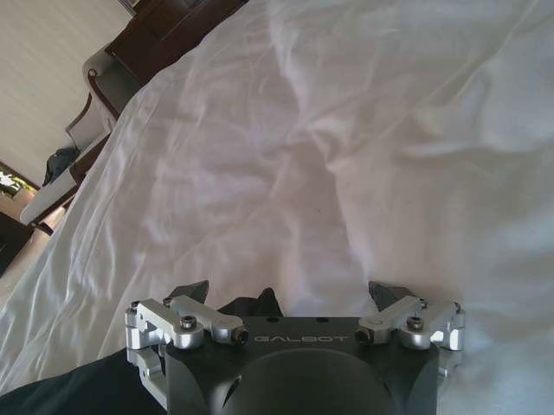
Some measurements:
For my depth test, please say which of the spot at (27,19) and the spot at (47,158) is the farther object.
the spot at (47,158)
From where this photo was taken, how far away is the spot at (48,28)?
~118.6 in
What's the range from the camera to the spot at (312,213)?
~11.7 in
what is distance of the spot at (457,99) to the camera
~10.0 in
Quick check: how far is the spot at (396,26) from the spot at (457,99)?
~7.6 in
